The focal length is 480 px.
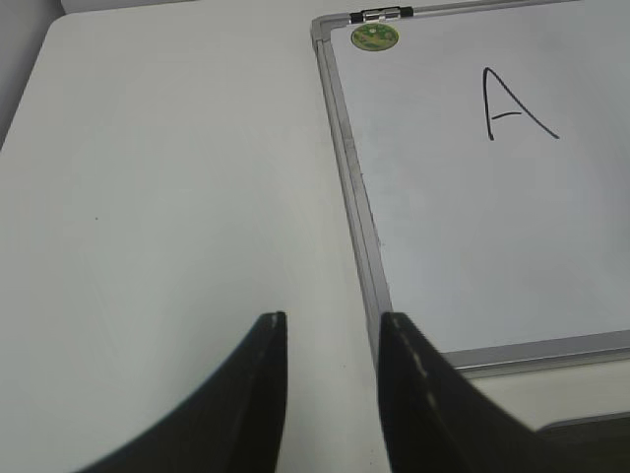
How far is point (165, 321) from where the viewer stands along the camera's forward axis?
1.219ft

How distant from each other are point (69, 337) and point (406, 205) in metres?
0.288

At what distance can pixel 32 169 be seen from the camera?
0.480 metres

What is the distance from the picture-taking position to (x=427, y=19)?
0.596m

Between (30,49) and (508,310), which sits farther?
(30,49)

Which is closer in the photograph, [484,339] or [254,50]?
[484,339]

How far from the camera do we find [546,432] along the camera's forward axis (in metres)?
0.311

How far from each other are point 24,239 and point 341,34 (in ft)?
1.331

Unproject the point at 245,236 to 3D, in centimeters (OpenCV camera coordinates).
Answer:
(-6.0, 1.3, 41.7)

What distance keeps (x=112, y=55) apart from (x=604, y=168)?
0.549 meters

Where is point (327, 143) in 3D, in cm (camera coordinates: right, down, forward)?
(1.2, -7.6, 48.0)

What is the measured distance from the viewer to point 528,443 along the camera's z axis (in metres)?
0.068

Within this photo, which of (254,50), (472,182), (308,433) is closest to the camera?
(308,433)

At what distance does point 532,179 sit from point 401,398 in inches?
15.25

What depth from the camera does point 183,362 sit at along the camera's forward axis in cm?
35.2

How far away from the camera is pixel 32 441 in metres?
0.323

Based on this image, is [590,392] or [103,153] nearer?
[590,392]

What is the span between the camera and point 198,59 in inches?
22.75

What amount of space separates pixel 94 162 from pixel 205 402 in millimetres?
458

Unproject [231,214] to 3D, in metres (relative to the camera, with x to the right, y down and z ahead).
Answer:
(-0.074, -0.005, 0.432)

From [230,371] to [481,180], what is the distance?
0.388 meters

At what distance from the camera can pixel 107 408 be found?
1.097 ft

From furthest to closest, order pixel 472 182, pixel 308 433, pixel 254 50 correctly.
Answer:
pixel 254 50, pixel 472 182, pixel 308 433
